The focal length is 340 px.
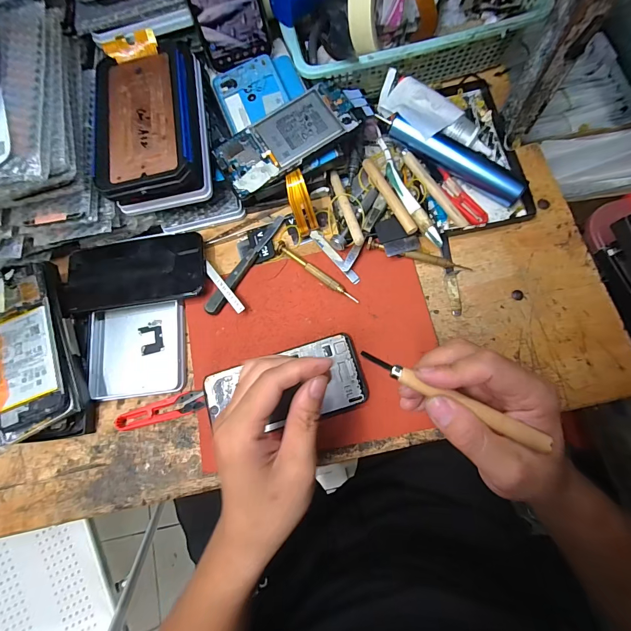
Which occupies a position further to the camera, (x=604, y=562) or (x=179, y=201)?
(x=179, y=201)

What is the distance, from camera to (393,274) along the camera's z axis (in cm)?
36.6

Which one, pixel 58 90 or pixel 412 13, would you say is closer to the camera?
pixel 58 90

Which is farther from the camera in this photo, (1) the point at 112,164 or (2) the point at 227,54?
(2) the point at 227,54

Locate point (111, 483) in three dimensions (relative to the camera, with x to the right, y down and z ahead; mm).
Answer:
(-206, 170, 347)

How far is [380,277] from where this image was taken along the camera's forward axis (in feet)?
1.206

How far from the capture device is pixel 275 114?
14.36 inches

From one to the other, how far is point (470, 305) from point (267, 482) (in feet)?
0.857

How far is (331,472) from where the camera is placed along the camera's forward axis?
980 mm

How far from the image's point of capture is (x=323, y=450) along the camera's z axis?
32.9 cm

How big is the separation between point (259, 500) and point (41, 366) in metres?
0.273

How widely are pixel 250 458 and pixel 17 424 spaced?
26.9 cm

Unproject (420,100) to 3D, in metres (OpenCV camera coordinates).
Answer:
(0.111, -0.229, 0.365)

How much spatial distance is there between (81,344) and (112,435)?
0.104 metres

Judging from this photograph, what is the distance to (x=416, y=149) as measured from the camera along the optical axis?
37.2cm

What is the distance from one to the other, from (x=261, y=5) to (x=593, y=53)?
481 millimetres

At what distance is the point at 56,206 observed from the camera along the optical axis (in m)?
0.337

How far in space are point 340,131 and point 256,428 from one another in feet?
0.996

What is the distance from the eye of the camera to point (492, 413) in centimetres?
22.1

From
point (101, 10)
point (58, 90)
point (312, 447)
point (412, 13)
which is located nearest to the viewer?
point (312, 447)

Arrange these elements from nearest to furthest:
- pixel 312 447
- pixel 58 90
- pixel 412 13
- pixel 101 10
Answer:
pixel 312 447 → pixel 58 90 → pixel 101 10 → pixel 412 13

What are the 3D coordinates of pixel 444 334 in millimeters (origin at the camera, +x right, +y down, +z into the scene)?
(132, 19, 350)

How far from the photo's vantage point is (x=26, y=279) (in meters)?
0.361
